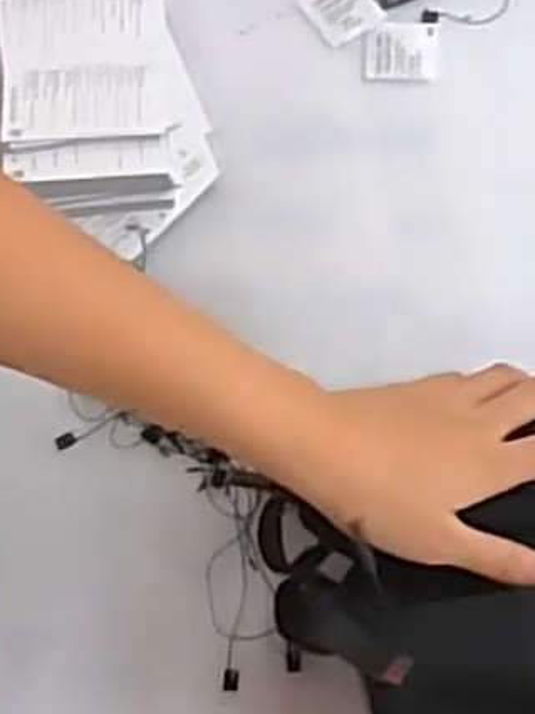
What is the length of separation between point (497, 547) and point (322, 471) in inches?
3.46

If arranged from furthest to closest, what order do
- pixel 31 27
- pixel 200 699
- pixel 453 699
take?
pixel 31 27 → pixel 200 699 → pixel 453 699

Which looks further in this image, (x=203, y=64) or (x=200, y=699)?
(x=203, y=64)

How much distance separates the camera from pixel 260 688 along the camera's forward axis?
0.576m

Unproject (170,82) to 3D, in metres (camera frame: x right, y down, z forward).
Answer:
(-0.054, -0.153, 0.640)

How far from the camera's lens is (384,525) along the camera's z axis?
47.7cm

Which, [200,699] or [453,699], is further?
[200,699]

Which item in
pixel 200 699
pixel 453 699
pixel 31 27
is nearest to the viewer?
pixel 453 699

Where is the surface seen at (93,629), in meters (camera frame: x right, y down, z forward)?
(-0.088, 0.138, 0.584)

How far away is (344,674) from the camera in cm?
57.0

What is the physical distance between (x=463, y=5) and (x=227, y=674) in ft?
1.352

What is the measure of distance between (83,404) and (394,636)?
223 millimetres

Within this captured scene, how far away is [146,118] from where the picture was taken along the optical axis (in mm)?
628

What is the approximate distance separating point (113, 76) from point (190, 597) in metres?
0.285

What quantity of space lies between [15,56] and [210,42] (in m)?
0.116

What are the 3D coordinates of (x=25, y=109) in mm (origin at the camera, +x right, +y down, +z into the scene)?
(-131, -134, 620)

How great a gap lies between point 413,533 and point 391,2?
1.169 ft

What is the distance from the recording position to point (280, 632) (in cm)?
57.3

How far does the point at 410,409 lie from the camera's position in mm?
509

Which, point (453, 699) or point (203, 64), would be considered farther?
point (203, 64)

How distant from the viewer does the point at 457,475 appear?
0.493m

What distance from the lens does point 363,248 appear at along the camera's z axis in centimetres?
65.3

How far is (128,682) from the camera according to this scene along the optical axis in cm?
57.7
